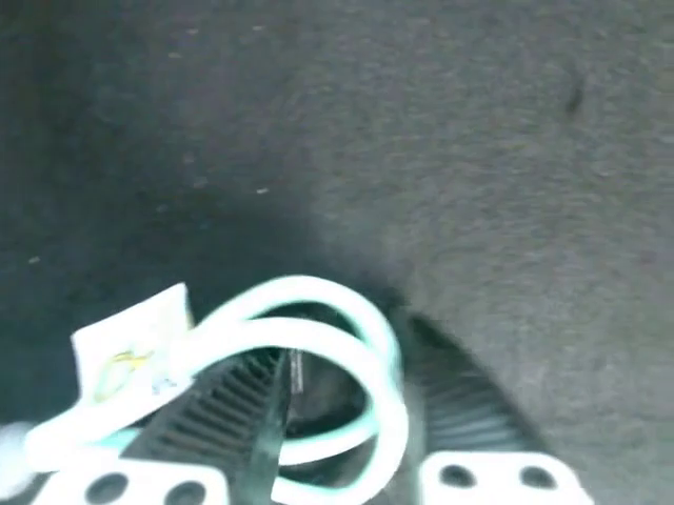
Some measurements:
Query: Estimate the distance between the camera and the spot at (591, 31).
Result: 11.5 cm
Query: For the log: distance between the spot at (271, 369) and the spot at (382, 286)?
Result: 3.5 cm
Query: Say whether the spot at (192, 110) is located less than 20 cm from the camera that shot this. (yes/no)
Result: Yes
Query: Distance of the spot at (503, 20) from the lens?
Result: 11.3 cm
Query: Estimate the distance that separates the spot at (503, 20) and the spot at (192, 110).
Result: 7.6 cm
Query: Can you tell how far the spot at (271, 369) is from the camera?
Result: 10.6 cm
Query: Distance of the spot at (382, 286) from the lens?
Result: 12.2 cm
